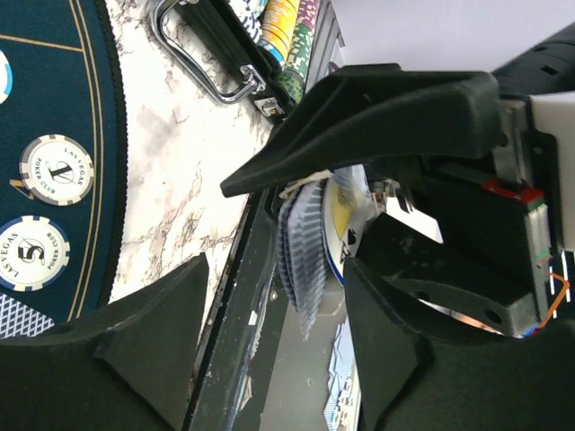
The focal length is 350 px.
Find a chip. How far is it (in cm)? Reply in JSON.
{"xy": [34, 244], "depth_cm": 18.7}
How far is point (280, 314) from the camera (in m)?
0.451
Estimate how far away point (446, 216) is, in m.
0.158
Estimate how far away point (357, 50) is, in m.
0.654
